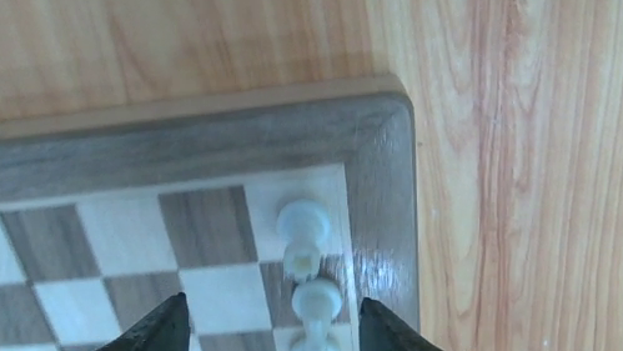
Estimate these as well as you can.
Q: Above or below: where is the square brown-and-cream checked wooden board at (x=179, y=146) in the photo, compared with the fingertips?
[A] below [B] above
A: B
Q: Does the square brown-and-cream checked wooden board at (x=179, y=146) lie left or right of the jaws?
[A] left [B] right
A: A
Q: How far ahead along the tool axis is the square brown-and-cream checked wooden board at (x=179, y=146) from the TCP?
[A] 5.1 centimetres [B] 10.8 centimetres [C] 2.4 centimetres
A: A
